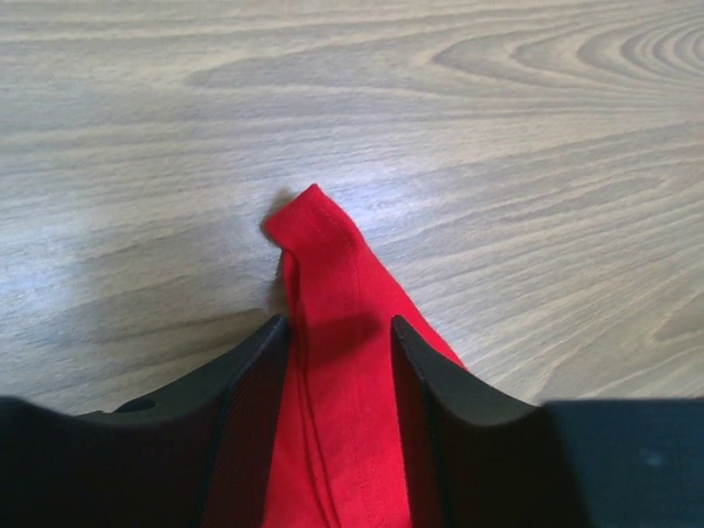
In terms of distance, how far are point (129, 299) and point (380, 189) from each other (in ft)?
0.322

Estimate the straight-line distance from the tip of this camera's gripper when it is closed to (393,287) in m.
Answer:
0.033

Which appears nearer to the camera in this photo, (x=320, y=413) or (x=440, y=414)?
(x=440, y=414)

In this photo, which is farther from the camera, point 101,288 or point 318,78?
point 318,78

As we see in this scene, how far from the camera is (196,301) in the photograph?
144 mm

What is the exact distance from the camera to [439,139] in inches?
7.17

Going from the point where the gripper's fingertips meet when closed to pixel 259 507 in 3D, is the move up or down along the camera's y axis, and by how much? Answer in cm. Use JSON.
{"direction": "down", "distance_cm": 3.7}

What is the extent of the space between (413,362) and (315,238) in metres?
0.069

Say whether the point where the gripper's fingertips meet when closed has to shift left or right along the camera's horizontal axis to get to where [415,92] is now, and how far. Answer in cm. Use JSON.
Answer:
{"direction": "right", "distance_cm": 3.1}

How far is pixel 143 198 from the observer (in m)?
0.134

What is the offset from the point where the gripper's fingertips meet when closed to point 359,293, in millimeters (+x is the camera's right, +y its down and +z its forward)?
(8, -10, 10)

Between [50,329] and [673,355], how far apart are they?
340 mm

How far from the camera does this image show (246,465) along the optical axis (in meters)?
0.089

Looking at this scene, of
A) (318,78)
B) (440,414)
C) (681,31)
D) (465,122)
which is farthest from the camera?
(681,31)

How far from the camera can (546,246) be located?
217 millimetres

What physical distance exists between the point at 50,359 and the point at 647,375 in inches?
12.29

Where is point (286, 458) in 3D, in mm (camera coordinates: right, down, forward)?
(-25, 69, 157)

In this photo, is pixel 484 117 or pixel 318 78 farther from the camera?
pixel 484 117

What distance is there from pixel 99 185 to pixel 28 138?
2.1 centimetres

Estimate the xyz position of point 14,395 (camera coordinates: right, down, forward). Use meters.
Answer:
(-0.099, 0.037, 0.124)

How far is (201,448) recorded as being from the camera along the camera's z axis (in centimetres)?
6.4

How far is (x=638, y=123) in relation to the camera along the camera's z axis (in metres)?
0.242

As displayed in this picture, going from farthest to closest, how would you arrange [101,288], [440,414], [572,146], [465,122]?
[572,146]
[465,122]
[101,288]
[440,414]

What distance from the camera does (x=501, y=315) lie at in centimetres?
20.7

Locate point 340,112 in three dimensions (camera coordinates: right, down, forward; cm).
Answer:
(-0.5, -5.9, 16.1)

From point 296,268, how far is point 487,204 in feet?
0.316

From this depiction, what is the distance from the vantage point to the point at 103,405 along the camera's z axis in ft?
0.441
